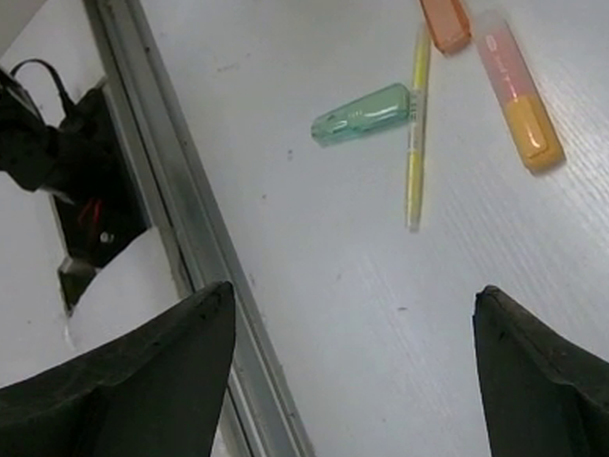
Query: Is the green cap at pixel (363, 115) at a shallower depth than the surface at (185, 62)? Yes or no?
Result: yes
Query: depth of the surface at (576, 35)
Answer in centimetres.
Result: 36.9
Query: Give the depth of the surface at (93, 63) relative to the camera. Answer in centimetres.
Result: 70.1
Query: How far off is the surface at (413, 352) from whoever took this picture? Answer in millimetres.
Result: 397
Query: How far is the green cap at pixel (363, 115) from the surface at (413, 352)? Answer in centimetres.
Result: 17.3
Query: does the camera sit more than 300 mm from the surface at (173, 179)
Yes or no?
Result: yes
